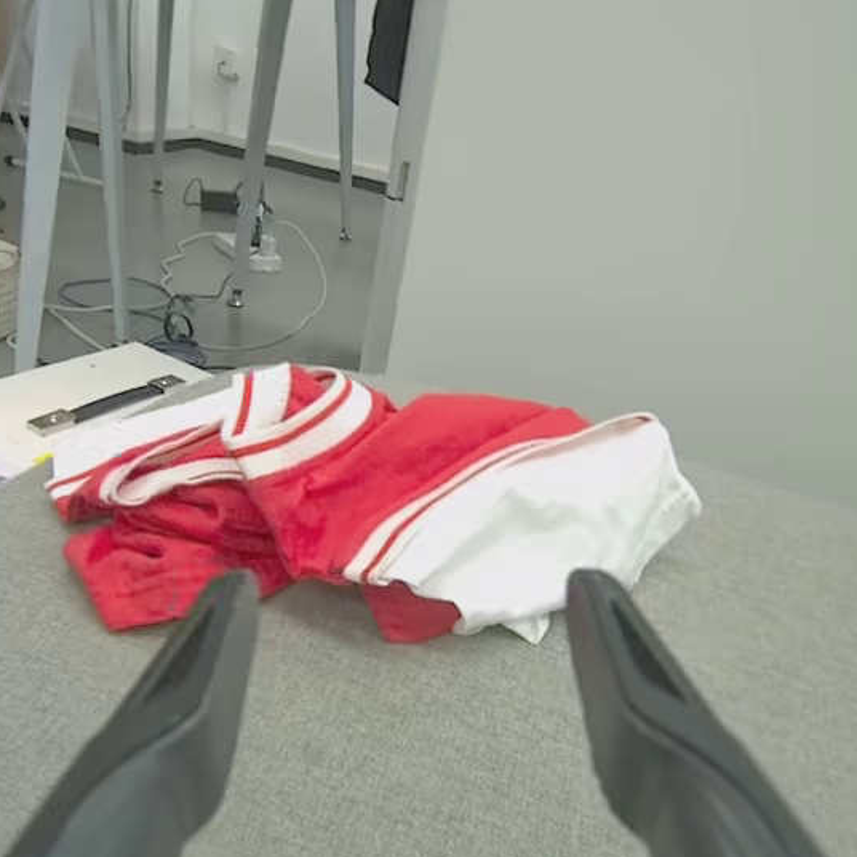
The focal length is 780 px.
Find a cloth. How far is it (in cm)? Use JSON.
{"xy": [437, 502], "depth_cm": 28.5}
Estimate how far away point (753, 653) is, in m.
0.318
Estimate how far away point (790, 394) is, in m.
0.672
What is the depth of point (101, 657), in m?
0.277
